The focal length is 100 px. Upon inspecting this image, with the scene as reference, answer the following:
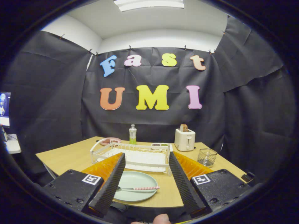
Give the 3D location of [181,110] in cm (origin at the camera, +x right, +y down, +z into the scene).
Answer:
(33.7, -2.6, 102.5)

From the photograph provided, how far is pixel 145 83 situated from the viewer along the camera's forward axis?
1087 mm

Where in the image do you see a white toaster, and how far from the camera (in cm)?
(184, 139), 66.0 cm

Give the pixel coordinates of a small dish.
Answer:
(161, 144)

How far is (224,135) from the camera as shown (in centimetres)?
89.4

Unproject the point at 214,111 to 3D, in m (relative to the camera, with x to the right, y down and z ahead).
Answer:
(0.753, -0.007, 0.973)

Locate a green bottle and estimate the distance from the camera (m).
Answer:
(132, 134), 0.778 m

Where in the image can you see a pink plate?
[110, 141]

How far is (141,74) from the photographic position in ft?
3.598

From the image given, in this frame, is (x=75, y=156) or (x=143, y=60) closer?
(x=75, y=156)

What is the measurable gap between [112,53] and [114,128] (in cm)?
119.4

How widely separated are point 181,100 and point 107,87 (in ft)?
2.861

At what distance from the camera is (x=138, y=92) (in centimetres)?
108.3

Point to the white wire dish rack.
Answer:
(133, 154)

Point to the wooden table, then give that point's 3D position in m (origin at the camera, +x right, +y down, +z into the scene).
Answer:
[71, 157], at (-0.455, 0.298, 0.381)

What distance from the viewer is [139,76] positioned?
1097 mm

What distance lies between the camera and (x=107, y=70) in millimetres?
1110

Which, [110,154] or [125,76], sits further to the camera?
[125,76]

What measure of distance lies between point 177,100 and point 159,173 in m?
0.854

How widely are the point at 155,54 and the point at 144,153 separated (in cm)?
128.3

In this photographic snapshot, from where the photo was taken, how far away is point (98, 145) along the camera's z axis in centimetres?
69.1

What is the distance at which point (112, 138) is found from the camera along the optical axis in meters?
0.908

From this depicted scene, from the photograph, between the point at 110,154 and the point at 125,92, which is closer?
the point at 110,154
